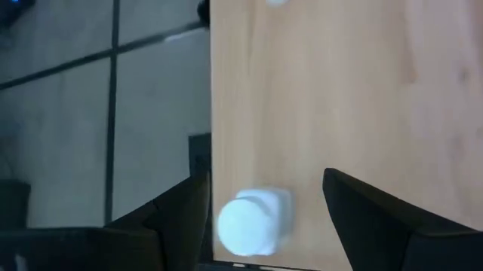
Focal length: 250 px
the white bottle at [253, 226] offset left or right = 3 mm left
TCP vertical move in camera frame for the white bottle at [253, 226] = Down
